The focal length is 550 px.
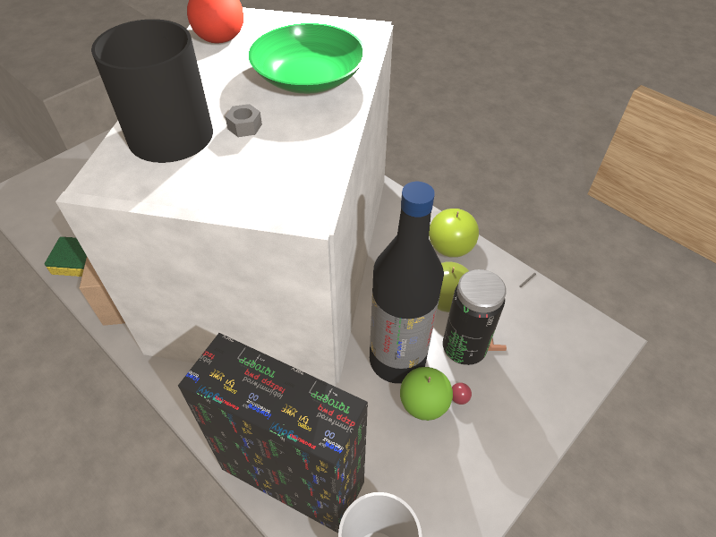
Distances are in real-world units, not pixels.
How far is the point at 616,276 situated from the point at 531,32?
57.62 inches

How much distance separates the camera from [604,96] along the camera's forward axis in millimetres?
2286

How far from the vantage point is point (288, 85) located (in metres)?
0.595

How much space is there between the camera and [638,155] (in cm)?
169.5

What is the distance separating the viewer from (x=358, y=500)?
0.534 meters

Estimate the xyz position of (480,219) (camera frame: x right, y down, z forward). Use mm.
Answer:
(405, -162, 1834)

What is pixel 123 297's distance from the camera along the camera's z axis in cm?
63.6

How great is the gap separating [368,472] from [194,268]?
30.8 centimetres

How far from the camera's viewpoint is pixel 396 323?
611 mm

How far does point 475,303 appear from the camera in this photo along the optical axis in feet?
2.073

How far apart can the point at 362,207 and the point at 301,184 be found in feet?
0.548

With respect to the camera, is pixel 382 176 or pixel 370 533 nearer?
pixel 370 533

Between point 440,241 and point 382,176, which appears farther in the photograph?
point 382,176

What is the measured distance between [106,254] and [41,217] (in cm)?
41.9

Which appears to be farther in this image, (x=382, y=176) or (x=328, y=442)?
(x=382, y=176)

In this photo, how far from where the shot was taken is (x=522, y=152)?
2.054m

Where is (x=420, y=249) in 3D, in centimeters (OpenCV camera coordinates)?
(6.2, -1.9, 54.7)
